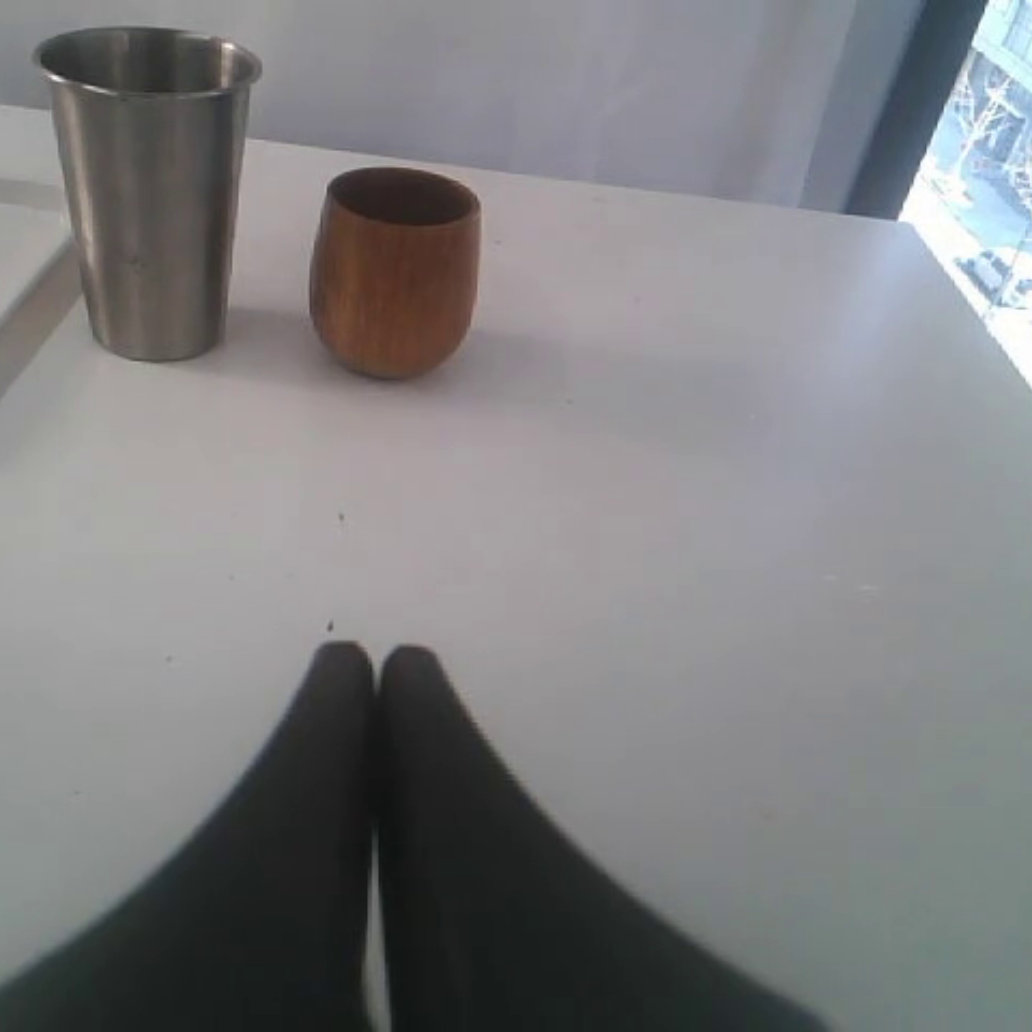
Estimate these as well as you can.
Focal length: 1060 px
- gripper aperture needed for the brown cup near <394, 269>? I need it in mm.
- 74 millimeters.
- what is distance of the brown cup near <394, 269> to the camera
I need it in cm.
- 45 centimeters.
